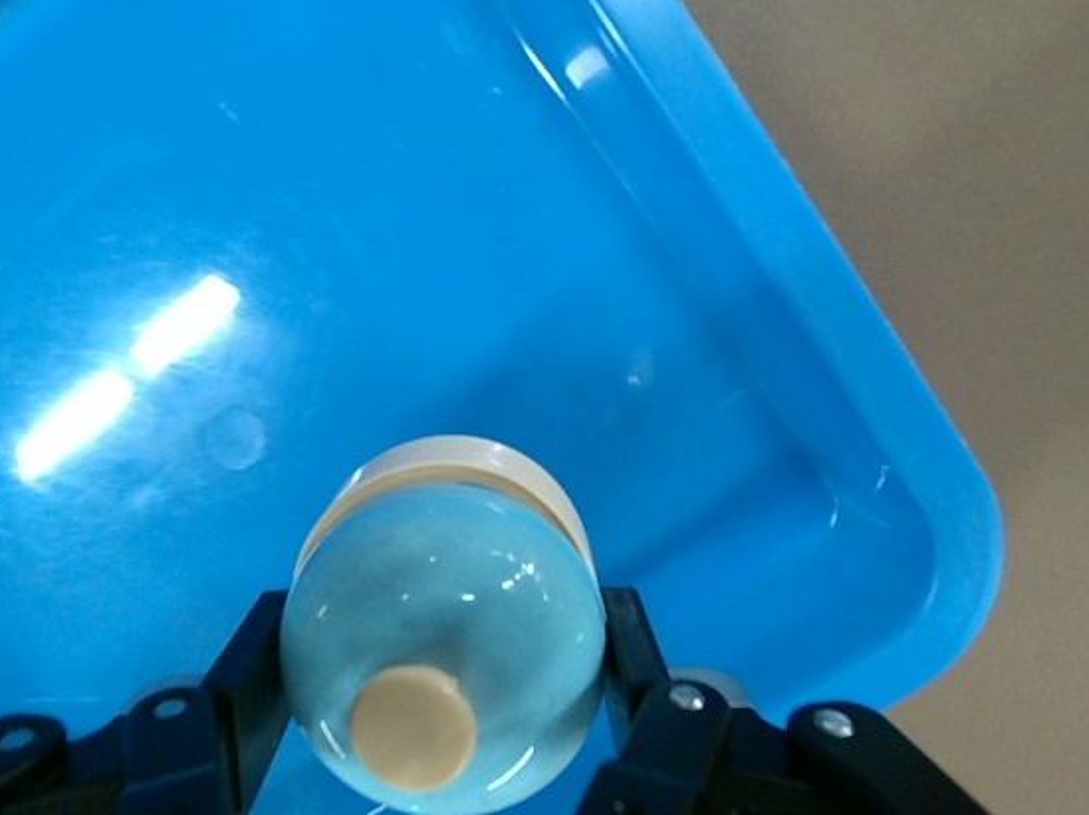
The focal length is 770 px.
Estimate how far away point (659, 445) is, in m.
0.19
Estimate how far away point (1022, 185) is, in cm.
17.7
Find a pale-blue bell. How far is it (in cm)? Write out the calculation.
Pixel: (445, 627)
Edges: (282, 624), (604, 624)
Apparent span = 604 - 282 = 322 px
Actual span ≈ 5.4 cm
Distance from the camera = focal length · actual span / apparent span = 770 · 5.4 / 322 = 12.9 cm
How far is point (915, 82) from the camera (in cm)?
17.3
